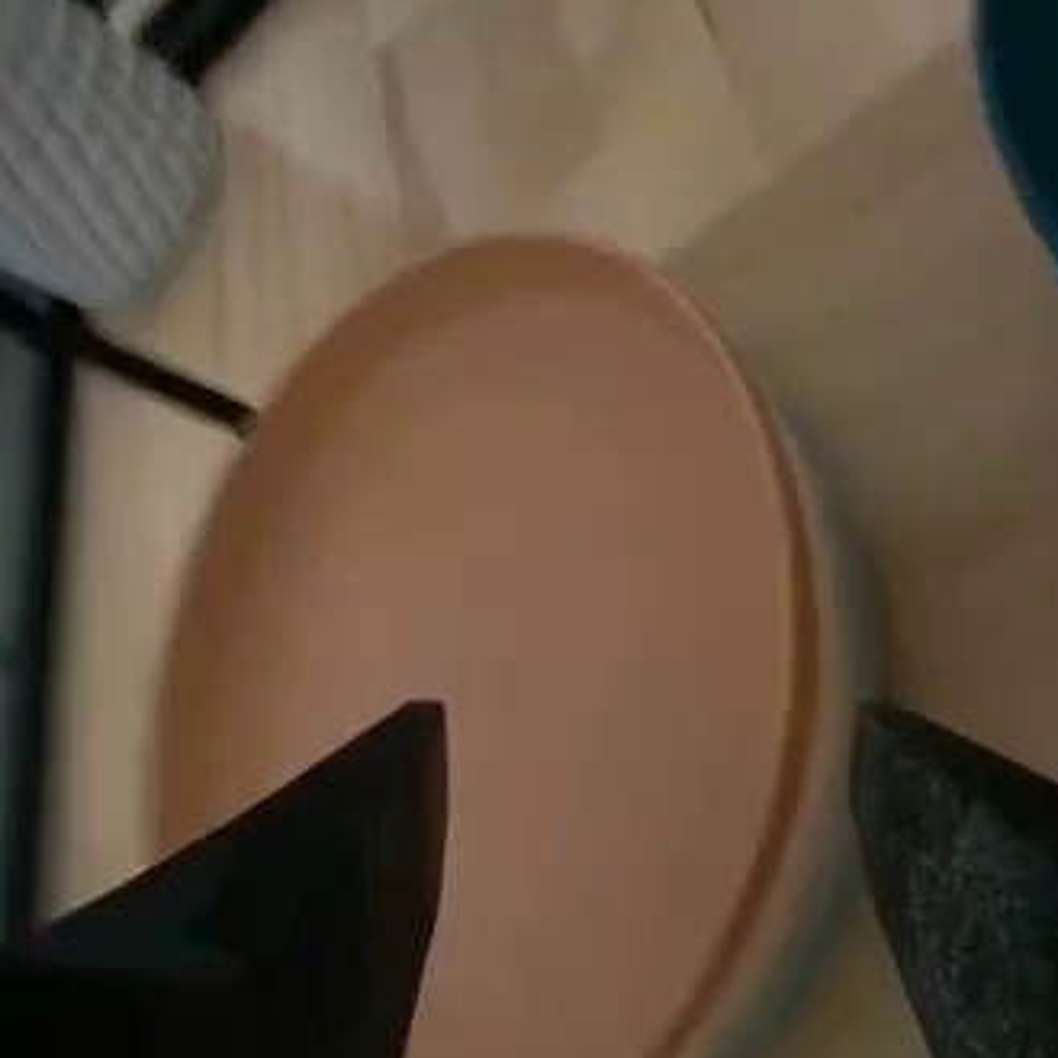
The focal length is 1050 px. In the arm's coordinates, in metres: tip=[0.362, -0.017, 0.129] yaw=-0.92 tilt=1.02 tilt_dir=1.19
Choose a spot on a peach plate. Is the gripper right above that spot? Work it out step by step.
Peach plate: pixel (506, 670)
Where the gripper would land: (976, 878)
Offset right in the picture ≈ -0.086 m
Offset up in the picture ≈ 0.053 m
Picture right, in the arm's axes = (cos(yaw), sin(yaw)) = (cos(-0.92), sin(-0.92)) = (0.606, -0.796)
Picture up, in the arm's axes = (-sin(yaw), cos(yaw)) = (0.796, 0.606)
Move = offset right × picture right + offset up × picture up = -0.086 × (0.606, -0.796) + 0.053 × (0.796, 0.606) = (-0.010, 0.101) m
Goal = tip + move = (0.362, -0.017) + (-0.010, 0.101) = (0.352, 0.084) m
Distance to move = √((-0.010)² + 0.101²) = 0.101 m
Lined up (within 0.02 m)? 0.101 ≥ 0.02, so no
